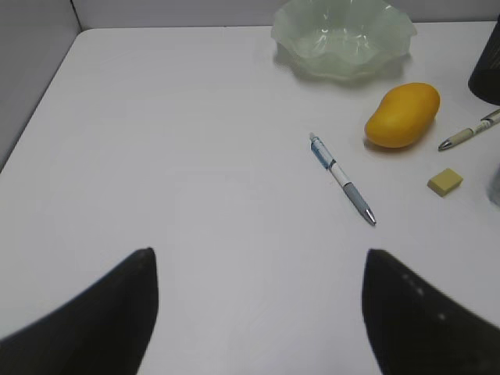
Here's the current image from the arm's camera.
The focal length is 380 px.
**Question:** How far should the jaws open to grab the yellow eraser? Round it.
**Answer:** 2 cm

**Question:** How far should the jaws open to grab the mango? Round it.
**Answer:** 6 cm

